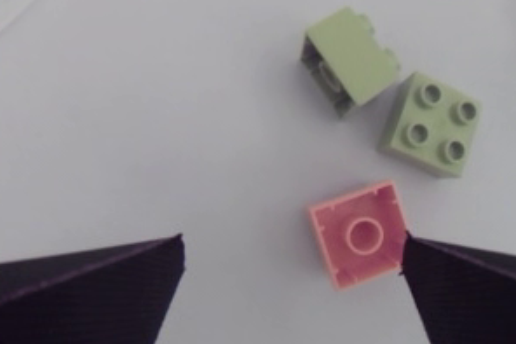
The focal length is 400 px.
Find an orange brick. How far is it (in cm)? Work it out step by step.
Pixel: (359, 236)
Opposite edges: (349, 194), (376, 276)
Span in pixels = √((376 - 349)² + (276 - 194)²) = 86 px
Physical span ≈ 3.1 cm
Depth = focal length × physical span / span in pixels = 400 × 3.1 / 86 = 14.4 cm
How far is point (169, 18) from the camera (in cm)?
16.0
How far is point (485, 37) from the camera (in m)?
0.166
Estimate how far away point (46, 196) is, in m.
0.149
